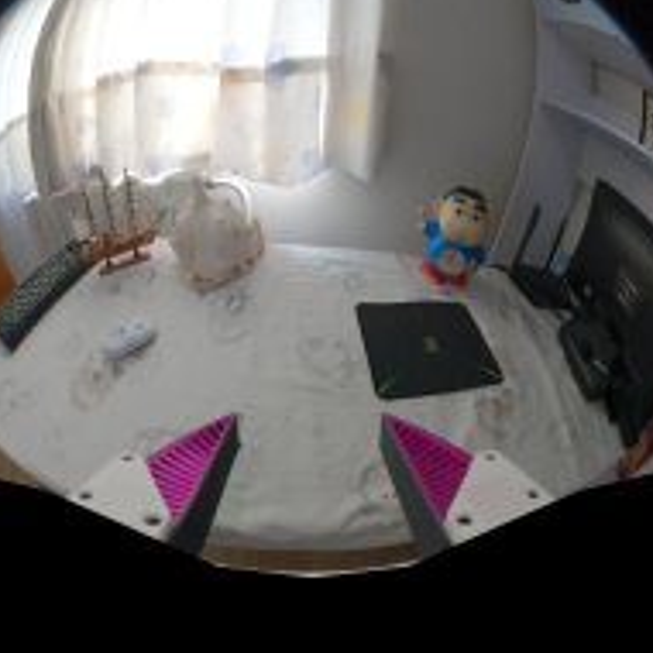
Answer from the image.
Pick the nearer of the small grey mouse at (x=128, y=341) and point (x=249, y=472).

Point (x=249, y=472).

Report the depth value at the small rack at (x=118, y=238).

Roughly 50.4 cm.

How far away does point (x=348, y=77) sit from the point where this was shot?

Roughly 56.4 cm.

